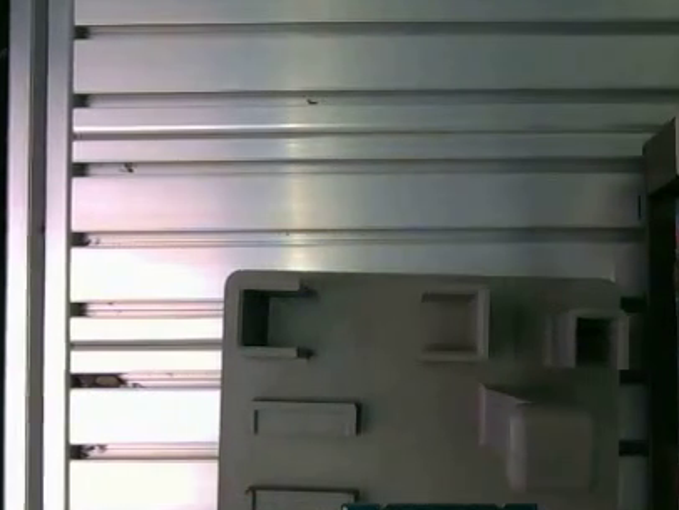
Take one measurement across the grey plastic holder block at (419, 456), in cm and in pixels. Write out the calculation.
Physical size ≈ 21.6 cm
Opposite edges: (219, 451), (615, 461)
Size in the image = sqrt((615 - 219)^2 + (461 - 451)^2) = 396 px
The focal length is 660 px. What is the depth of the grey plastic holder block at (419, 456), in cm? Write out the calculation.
Distance = focal length * physical size / size in the image = 660 * 21.6 / 396 = 36.0 cm
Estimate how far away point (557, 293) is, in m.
0.363
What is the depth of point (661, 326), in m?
0.352
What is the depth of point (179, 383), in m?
0.368
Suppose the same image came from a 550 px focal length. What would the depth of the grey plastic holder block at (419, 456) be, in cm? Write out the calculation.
Distance = focal length * physical size / size in the image = 550 * 21.6 / 396 = 30.0 cm
